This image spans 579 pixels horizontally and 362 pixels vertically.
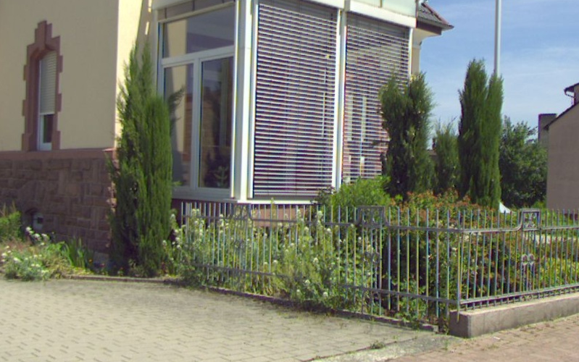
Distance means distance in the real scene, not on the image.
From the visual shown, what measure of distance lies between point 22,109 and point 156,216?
6607 mm

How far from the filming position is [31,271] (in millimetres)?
10685

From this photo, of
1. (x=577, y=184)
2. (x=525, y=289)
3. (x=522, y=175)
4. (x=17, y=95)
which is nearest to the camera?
(x=525, y=289)

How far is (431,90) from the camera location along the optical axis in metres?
10.2

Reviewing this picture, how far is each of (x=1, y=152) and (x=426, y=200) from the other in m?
10.9

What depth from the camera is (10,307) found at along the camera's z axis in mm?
7968

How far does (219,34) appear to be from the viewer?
14074mm

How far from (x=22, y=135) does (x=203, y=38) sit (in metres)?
4.92

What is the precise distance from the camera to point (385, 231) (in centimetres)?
841

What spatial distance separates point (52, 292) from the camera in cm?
919

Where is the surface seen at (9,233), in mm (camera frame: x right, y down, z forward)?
(-5412, 977, 13575)

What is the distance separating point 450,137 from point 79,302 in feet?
20.7

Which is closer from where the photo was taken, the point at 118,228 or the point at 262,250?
the point at 262,250

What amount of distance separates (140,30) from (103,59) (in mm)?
842

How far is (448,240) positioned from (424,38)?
1286cm

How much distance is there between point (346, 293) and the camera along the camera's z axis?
7989 millimetres

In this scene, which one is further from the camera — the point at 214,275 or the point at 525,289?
the point at 214,275

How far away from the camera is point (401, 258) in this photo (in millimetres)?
9071

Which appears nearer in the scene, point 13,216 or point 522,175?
point 13,216

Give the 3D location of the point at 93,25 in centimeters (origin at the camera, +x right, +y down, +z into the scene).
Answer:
(-365, -278, 1320)

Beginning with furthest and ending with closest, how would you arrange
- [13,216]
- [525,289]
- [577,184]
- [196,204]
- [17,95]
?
[577,184], [17,95], [13,216], [196,204], [525,289]

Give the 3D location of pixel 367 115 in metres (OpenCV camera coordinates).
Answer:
(1.39, -1.14, 13.10)

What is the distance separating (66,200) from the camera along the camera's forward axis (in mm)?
13716
